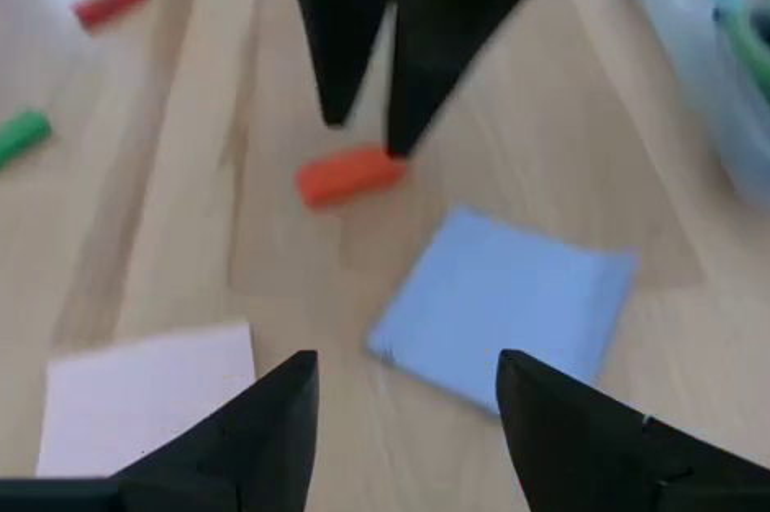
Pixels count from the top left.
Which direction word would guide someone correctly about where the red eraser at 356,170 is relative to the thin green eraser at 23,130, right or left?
right
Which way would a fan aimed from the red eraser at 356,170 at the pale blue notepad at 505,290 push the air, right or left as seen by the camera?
right
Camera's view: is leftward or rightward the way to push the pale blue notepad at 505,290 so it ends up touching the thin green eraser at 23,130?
leftward
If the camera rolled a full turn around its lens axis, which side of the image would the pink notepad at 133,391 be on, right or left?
left
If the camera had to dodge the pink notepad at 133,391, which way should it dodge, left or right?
right
